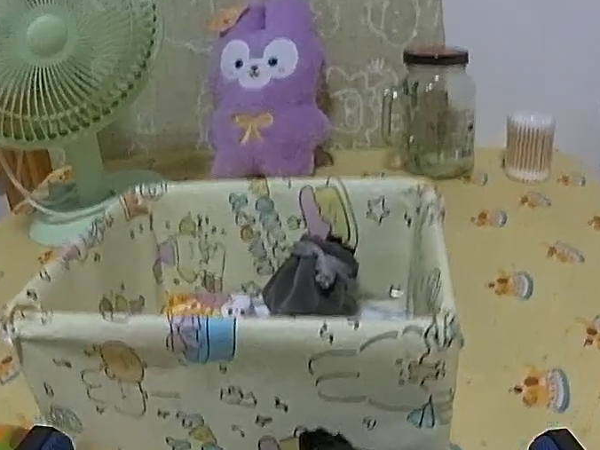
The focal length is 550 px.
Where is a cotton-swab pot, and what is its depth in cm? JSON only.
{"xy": [531, 136], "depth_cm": 54.0}
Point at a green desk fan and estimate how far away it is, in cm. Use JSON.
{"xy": [43, 60], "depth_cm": 38.4}
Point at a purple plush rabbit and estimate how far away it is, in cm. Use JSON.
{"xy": [269, 87], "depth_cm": 56.5}
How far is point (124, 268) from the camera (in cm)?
32.3
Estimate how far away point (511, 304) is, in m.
0.362
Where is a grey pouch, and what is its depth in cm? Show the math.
Location: (311, 282)
Edge pixels: (272, 274), (357, 274)
Apparent span = 357 - 272 = 85 px
True span ≈ 4.8 cm
Depth = focal length × true span / apparent span = 550 × 4.8 / 85 = 31.1 cm
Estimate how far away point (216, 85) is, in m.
0.594
